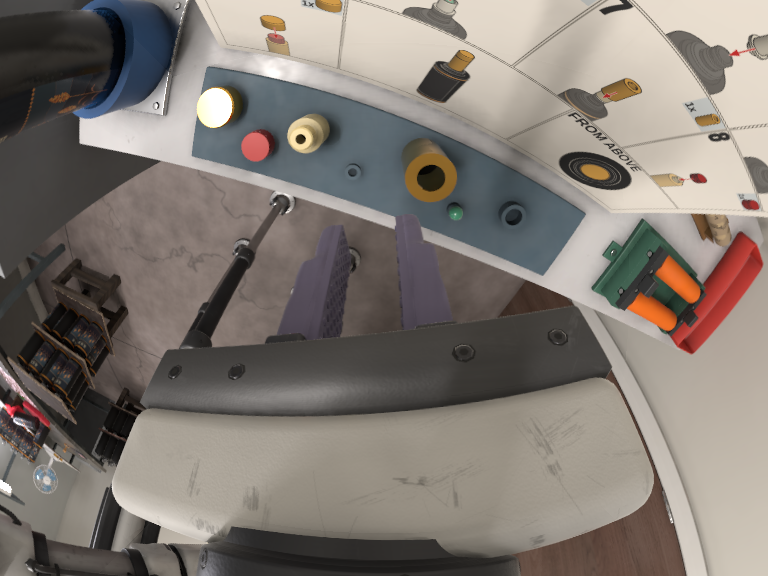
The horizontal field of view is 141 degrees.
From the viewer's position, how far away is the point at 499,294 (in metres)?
1.333

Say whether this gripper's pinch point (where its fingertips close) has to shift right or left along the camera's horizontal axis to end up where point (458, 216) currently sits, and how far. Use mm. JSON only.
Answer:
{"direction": "right", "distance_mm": 73}

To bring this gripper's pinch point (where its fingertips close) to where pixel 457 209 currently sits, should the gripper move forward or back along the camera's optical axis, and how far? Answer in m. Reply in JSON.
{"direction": "forward", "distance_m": 0.119}

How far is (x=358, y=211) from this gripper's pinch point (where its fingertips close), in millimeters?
151

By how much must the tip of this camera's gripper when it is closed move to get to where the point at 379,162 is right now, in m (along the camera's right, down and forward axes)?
(0.002, -0.085, 0.107)

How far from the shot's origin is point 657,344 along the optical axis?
0.594m

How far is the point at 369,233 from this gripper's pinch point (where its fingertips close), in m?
1.020

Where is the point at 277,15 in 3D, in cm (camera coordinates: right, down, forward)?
(-6.9, -17.6, 13.9)

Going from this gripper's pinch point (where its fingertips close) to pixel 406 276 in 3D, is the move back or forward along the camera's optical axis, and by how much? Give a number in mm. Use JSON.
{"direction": "back", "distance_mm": 46}

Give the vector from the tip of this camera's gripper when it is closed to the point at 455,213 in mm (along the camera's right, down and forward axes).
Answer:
(70, -42, 120)

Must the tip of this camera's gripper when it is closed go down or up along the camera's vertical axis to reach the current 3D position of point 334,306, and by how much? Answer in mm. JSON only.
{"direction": "down", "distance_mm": 31}

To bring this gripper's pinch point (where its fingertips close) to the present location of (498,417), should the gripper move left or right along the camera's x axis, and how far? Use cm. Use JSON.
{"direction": "right", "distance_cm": 2.5}

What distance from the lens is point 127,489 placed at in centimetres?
4.0

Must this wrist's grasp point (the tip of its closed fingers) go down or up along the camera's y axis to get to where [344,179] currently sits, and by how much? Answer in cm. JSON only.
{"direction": "up", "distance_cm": 7.3}

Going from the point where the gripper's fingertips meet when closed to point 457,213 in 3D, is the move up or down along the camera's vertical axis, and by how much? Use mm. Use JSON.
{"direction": "up", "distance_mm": 42}

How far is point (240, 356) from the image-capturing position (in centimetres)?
6.8

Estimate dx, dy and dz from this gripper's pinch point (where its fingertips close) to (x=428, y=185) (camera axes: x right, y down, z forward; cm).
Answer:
(4.1, -5.7, 8.9)
